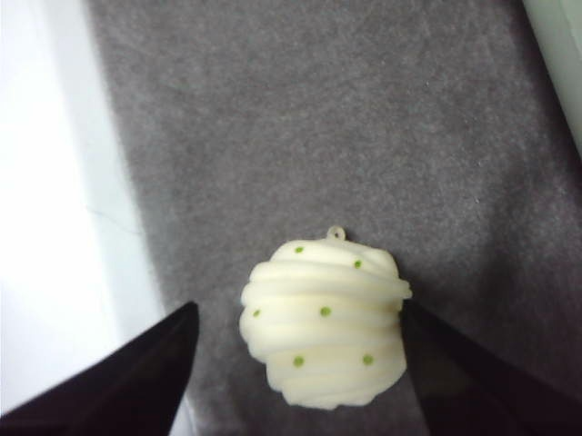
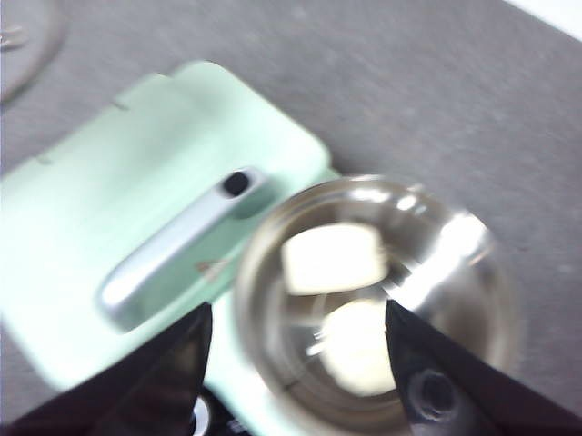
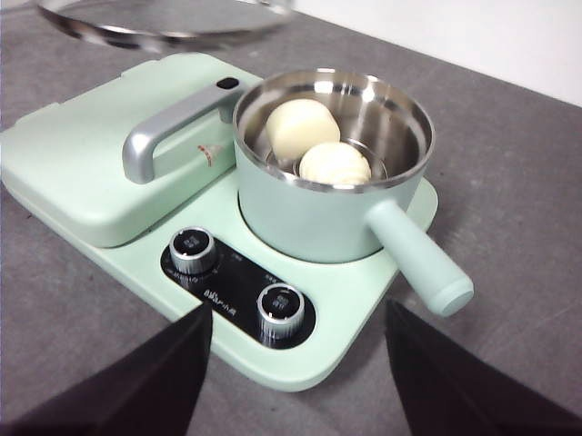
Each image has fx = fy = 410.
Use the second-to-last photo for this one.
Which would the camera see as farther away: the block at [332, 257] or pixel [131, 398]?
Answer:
the block at [332, 257]
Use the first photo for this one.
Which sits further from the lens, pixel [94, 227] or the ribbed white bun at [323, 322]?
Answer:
pixel [94, 227]
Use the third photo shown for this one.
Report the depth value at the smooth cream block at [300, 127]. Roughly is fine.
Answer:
~34 cm
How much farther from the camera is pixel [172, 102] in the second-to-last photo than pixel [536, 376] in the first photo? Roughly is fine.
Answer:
20 cm
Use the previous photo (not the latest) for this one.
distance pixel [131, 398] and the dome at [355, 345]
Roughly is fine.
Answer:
~17 cm
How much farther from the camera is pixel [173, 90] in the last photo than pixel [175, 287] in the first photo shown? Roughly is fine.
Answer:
28 cm
